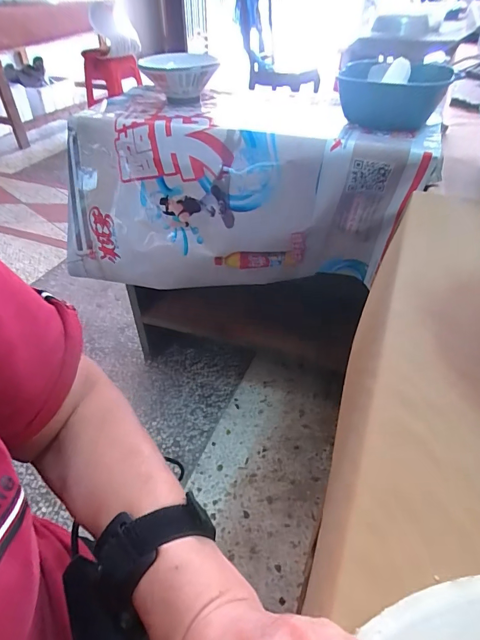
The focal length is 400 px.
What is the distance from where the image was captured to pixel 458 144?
0.888 meters

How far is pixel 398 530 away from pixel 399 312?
8.76 inches

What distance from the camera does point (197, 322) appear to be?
1152mm

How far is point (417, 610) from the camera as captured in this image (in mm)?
206

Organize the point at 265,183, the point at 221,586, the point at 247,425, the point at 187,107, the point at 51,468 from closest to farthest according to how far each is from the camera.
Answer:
1. the point at 221,586
2. the point at 51,468
3. the point at 265,183
4. the point at 187,107
5. the point at 247,425

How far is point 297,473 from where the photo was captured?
1.040 metres

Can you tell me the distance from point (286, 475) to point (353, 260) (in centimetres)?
57.8

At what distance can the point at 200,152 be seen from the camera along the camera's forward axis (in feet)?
2.483

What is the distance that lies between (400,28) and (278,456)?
7.300ft

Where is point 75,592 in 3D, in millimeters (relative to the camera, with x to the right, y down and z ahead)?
(-102, 169, 245)

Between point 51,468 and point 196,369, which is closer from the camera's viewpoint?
point 51,468

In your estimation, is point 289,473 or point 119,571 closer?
point 119,571

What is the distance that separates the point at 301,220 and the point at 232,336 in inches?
17.69

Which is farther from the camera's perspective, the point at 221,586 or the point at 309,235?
the point at 309,235

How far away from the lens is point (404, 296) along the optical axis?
41.7 centimetres

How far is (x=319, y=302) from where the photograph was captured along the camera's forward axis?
0.985 metres

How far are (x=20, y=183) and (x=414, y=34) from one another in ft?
7.949

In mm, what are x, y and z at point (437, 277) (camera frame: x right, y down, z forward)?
(215, -46, 429)

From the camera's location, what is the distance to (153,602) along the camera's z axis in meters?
0.201

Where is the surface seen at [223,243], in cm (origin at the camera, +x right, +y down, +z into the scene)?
(-3.4, -16.3, 84.6)

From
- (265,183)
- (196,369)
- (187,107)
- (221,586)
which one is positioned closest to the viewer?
(221,586)

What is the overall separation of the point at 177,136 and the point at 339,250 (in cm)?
40.4

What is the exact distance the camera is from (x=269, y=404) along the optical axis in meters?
1.196
